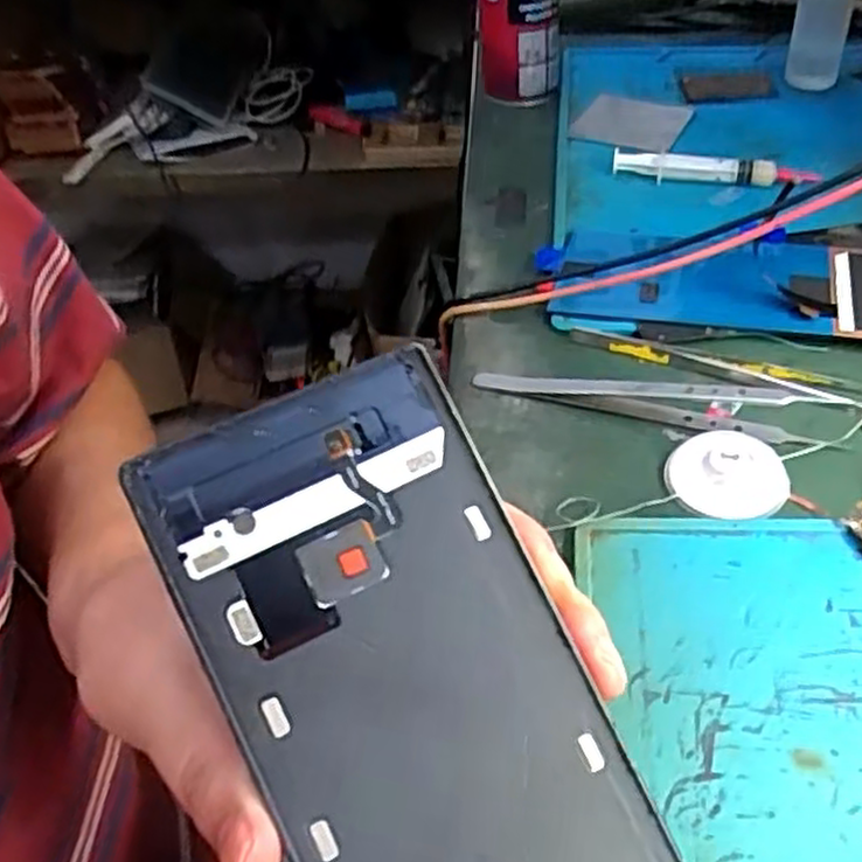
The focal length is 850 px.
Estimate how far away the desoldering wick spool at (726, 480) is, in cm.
32.1
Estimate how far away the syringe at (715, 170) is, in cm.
48.6
